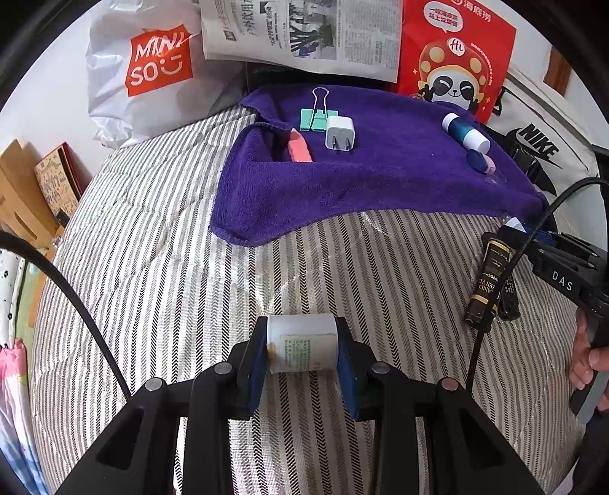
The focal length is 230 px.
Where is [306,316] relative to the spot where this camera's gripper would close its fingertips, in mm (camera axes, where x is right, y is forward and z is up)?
(4, -19, 10)

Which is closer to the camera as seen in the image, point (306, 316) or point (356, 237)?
point (306, 316)

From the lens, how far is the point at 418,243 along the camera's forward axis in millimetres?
159

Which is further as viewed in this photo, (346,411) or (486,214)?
(486,214)

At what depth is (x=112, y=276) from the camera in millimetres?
142

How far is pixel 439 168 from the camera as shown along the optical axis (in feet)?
0.680

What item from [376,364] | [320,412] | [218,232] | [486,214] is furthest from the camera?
[486,214]

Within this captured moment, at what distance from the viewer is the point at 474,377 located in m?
0.106

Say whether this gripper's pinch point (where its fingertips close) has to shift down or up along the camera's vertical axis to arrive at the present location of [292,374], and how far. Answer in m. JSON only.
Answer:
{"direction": "down", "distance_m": 0.023}

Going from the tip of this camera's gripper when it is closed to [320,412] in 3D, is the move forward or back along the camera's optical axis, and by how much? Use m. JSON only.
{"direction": "back", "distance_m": 0.028}

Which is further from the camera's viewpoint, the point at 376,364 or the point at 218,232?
the point at 218,232

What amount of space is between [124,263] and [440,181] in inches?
10.04

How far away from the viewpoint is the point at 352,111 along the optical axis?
0.262 metres

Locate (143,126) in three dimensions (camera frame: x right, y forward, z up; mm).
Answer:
(-213, 225, 187)

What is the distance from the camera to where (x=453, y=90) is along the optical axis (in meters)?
0.239

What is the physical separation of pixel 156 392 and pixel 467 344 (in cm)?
17.0

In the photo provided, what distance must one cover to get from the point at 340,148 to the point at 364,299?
0.500ft

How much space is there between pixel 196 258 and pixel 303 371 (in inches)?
4.05

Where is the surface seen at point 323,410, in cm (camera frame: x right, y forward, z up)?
(1.2, 10.3, -7.5)

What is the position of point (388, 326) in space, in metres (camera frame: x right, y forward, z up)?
(0.051, 0.127, -0.037)

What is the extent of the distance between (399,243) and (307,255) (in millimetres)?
68

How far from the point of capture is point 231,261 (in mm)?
149

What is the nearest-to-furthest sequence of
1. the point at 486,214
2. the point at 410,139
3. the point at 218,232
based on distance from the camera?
the point at 218,232, the point at 486,214, the point at 410,139

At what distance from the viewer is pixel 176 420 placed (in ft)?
0.205

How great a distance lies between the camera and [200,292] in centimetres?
13.7

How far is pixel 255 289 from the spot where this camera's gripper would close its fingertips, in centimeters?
3.4

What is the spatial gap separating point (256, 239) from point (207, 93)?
24.2 centimetres
